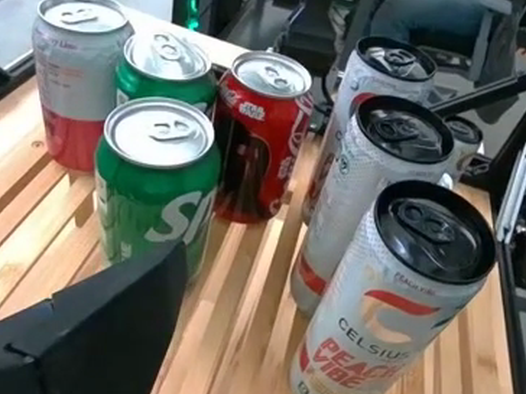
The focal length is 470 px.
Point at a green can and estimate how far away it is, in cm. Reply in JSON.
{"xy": [159, 159], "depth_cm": 22.9}
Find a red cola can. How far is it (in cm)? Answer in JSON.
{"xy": [265, 98], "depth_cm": 29.6}
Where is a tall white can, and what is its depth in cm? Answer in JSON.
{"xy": [390, 68], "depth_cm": 29.0}
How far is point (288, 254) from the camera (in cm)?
36.2
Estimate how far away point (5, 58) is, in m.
2.020
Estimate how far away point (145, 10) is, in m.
2.632
